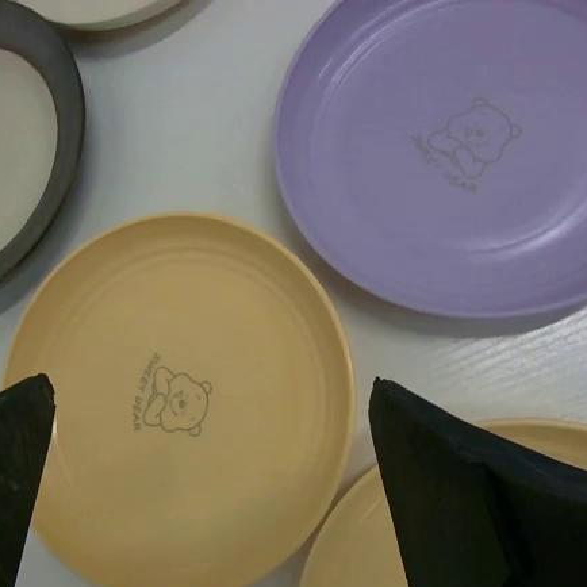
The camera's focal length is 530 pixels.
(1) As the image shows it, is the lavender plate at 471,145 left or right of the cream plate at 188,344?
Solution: Right
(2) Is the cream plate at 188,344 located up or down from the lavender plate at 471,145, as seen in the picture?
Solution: Down
